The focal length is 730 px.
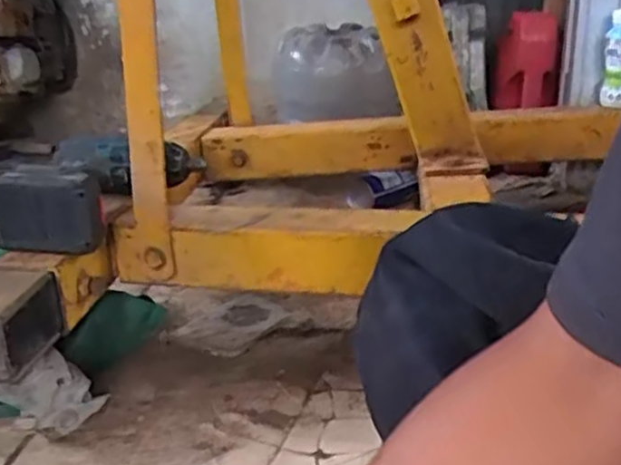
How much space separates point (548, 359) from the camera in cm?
32.8

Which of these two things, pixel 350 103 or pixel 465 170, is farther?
pixel 350 103

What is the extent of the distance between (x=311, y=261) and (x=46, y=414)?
291 mm

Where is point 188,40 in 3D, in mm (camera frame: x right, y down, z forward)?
(-256, -402, 1517)

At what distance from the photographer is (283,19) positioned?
151.3 cm

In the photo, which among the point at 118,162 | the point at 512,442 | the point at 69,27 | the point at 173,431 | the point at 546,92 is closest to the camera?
the point at 512,442

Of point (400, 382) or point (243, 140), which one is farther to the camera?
point (243, 140)

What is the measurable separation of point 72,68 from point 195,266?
100.3 cm

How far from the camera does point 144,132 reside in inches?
28.56

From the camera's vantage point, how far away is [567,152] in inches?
44.99

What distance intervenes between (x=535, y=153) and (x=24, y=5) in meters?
0.923

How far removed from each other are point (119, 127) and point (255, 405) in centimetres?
110.0

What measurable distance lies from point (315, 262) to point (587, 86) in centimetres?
69.3

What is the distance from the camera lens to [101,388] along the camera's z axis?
75.4 cm

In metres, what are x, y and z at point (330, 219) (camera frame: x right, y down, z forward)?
(0.020, -0.013, 0.753)

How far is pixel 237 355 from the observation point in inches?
32.80

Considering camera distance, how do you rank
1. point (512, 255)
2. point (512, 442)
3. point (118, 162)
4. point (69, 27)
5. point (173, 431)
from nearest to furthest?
point (512, 442) → point (512, 255) → point (173, 431) → point (118, 162) → point (69, 27)

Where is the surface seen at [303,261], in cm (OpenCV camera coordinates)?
(-0.8, 2.9, 73.3)

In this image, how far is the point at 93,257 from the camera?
0.705 m

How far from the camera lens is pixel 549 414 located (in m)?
0.320

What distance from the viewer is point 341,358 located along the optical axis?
0.836m

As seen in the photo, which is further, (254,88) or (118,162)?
(254,88)

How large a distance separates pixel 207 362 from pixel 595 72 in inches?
30.74
